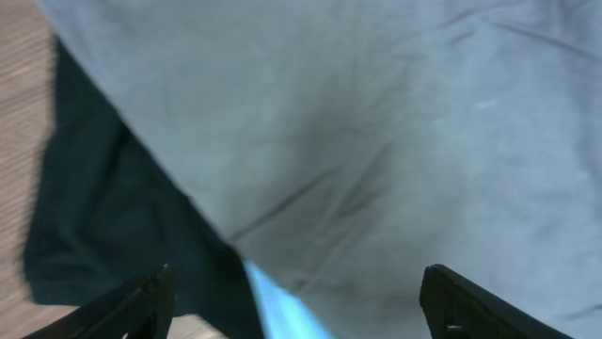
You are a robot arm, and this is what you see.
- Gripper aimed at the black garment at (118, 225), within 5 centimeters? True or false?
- False
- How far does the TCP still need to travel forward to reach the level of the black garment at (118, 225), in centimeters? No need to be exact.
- 9 centimeters
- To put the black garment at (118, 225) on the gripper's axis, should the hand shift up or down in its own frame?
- Down
